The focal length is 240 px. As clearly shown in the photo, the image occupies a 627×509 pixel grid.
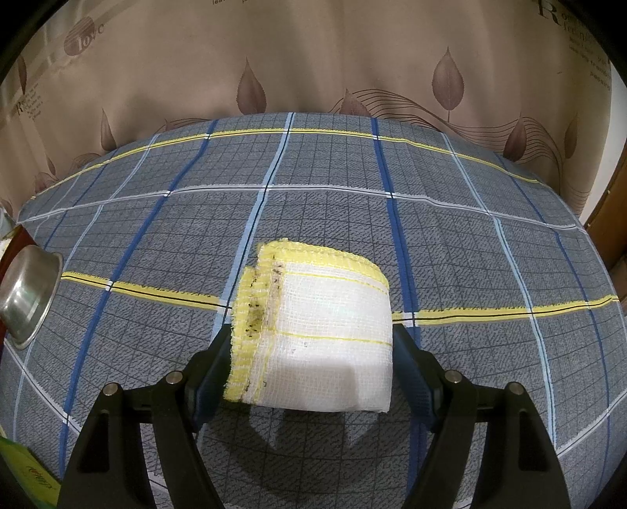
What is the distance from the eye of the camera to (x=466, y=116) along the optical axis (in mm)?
248

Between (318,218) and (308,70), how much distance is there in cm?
21.4

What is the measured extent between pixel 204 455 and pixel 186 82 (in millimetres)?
396

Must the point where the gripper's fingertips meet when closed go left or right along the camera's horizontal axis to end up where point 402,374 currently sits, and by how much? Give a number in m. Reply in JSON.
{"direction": "right", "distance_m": 0.036}

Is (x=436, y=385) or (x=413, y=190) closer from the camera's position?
(x=436, y=385)

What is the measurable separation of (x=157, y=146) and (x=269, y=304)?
0.319m

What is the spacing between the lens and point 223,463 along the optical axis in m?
0.077

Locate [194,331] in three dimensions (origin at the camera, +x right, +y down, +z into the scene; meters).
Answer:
(-0.065, 0.037, 0.119)

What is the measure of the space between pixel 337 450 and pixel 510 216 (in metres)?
0.253

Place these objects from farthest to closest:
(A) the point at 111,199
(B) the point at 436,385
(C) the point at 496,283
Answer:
1. (A) the point at 111,199
2. (C) the point at 496,283
3. (B) the point at 436,385

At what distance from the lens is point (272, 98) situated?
25.7cm

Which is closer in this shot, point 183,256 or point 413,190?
point 183,256

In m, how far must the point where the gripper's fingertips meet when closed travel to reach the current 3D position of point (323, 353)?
0.041

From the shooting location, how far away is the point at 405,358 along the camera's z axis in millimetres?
87

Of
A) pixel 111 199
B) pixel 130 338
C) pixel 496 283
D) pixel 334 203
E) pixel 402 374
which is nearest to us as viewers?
pixel 402 374

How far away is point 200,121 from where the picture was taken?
0.922 feet

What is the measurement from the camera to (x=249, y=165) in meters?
0.220

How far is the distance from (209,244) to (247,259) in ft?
0.110

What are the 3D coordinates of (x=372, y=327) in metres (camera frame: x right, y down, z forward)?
(0.025, 0.027, 0.098)

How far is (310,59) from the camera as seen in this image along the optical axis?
21.3cm

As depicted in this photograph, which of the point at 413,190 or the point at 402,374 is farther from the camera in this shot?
the point at 413,190

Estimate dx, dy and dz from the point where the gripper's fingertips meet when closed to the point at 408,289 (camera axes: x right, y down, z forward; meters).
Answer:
(0.055, -0.022, 0.005)

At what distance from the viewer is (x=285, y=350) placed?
0.087 meters

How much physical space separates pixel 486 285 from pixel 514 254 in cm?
5.9

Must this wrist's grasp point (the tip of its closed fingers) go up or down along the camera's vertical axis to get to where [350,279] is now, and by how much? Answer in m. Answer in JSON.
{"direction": "up", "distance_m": 0.030}

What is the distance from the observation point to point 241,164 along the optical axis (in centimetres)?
22.1

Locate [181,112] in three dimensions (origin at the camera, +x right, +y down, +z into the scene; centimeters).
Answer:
(-19.4, -22.7, 26.5)
